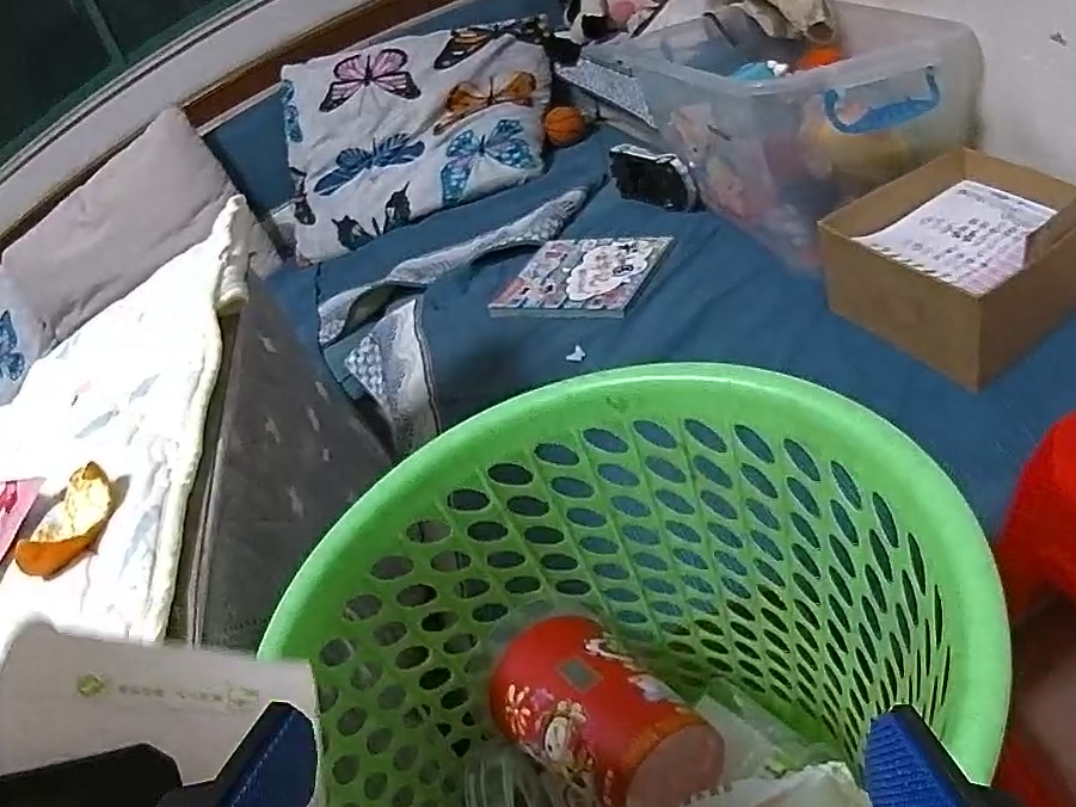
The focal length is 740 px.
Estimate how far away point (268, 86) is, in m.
1.537
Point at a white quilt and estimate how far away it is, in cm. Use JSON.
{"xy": [131, 410], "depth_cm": 40.4}
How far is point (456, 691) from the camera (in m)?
0.360
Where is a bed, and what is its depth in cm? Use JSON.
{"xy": [705, 314], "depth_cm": 79.5}
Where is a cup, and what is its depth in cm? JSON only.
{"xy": [155, 696], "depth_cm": 14.4}
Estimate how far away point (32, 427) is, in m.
0.481
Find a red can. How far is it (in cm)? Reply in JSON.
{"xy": [597, 720], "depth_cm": 30.5}
